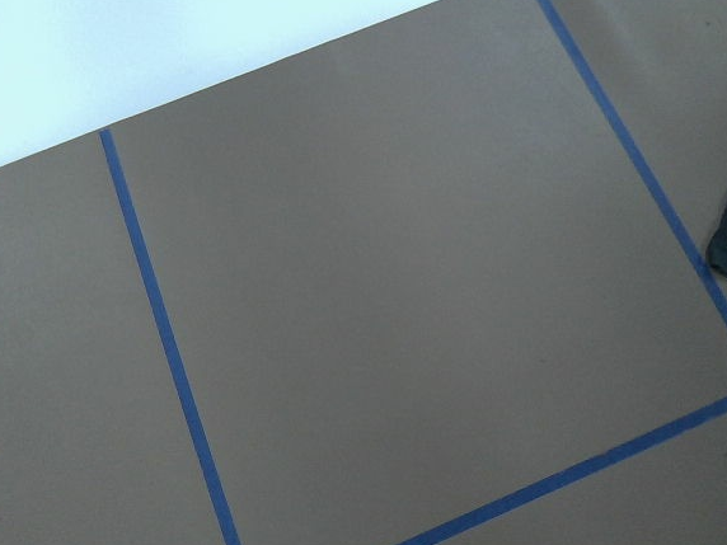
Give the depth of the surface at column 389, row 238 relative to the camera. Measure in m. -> 0.475 m
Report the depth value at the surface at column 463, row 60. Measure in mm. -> 515 mm
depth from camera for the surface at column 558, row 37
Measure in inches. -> 20.4 in
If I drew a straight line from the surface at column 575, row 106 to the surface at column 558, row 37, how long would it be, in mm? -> 68 mm
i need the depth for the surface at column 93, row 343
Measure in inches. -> 18.0 in
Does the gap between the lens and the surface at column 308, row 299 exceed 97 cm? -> No
